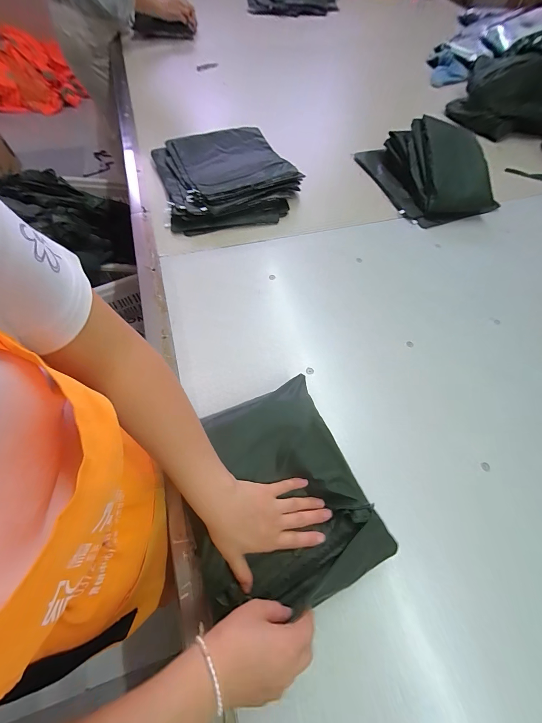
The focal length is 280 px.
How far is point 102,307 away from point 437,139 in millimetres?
937

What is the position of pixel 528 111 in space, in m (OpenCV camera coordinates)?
(0.897, -0.870, 0.972)

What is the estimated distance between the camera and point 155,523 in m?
0.371

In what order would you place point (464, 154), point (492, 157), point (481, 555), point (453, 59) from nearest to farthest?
point (481, 555) → point (464, 154) → point (492, 157) → point (453, 59)

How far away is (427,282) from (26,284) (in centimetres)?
69.9

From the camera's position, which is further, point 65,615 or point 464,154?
point 464,154

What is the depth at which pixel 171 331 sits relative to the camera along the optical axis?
54.2 centimetres

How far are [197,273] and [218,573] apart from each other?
550mm

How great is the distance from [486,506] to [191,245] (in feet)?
2.498

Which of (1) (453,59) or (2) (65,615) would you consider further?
(1) (453,59)

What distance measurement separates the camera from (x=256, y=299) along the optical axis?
0.609m

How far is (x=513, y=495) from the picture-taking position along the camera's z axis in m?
0.446

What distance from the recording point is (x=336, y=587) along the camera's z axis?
35.8 cm

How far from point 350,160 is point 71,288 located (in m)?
0.965

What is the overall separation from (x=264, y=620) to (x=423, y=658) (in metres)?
0.249

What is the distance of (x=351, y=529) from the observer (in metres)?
0.365

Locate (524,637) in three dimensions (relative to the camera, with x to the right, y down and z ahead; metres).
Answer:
(0.332, 0.361, 0.365)

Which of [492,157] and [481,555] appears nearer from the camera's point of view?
[481,555]

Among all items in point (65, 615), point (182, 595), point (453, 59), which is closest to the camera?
point (65, 615)

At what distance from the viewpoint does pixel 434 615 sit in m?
0.381

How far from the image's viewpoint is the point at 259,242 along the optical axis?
0.668 metres

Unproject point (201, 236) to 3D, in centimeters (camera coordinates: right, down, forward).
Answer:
(-16.8, -30.3, 67.4)

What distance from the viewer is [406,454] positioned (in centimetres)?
48.7
